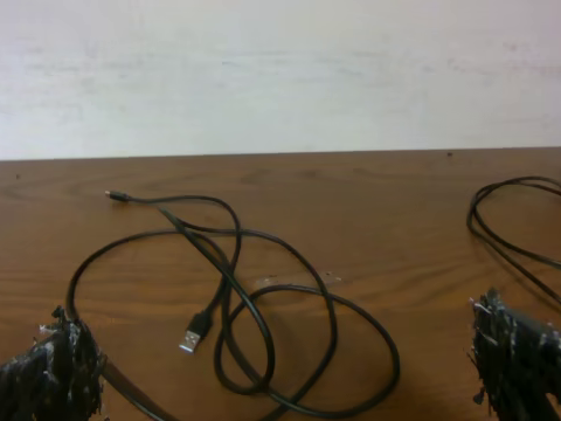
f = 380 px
farther object (the small plug at (116, 194) | point (354, 163)):
point (354, 163)
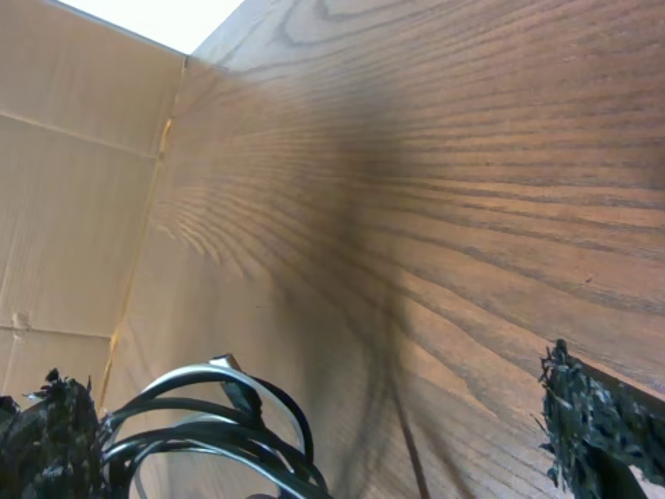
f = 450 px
farther object (point (104, 222) | point (464, 355)):
point (104, 222)
